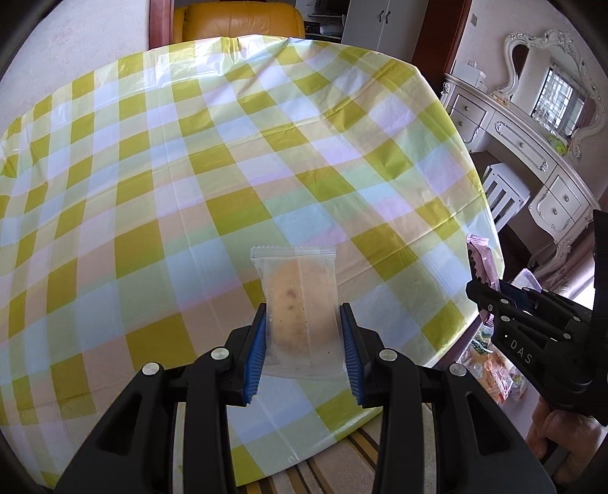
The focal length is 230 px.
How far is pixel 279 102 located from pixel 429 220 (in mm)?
311

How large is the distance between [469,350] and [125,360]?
434 millimetres

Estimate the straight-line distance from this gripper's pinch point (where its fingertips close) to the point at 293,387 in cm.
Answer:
6.1

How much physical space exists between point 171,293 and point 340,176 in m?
0.236

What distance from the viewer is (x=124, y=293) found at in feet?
0.525

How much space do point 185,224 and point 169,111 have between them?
27.5 cm

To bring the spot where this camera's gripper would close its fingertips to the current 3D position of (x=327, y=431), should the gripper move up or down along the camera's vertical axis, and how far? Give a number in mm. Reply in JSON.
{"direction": "down", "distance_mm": 89}

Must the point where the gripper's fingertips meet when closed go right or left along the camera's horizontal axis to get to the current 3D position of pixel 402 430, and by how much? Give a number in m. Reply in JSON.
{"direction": "right", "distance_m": 0.024}

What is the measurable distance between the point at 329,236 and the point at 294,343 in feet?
0.476

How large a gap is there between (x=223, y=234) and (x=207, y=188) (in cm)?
7.6

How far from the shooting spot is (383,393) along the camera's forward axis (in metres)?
0.060

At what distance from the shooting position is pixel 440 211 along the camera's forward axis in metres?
0.280

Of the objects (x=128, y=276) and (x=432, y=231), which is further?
(x=432, y=231)

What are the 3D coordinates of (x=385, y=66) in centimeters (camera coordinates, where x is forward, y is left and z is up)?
(27.9, -13.3, 30.8)

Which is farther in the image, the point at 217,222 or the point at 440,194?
the point at 440,194

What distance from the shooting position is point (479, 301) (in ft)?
0.490

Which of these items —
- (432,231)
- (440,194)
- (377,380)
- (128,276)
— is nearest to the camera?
(377,380)

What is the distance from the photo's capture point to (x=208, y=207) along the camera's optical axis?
9.01 inches

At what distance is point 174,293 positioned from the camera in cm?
17.1

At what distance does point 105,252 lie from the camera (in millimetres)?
178

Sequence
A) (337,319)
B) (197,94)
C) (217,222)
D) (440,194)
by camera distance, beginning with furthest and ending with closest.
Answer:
(197,94) > (440,194) > (217,222) > (337,319)

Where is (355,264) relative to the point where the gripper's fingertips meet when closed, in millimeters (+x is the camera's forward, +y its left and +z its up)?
(83, -47, 24)

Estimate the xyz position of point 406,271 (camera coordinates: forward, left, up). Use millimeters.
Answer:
(216, -100, -18)

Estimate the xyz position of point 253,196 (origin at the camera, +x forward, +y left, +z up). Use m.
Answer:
(0.247, 0.056, 0.062)

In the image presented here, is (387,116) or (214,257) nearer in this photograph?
(214,257)

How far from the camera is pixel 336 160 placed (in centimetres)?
30.4

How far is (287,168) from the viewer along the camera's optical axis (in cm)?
28.4
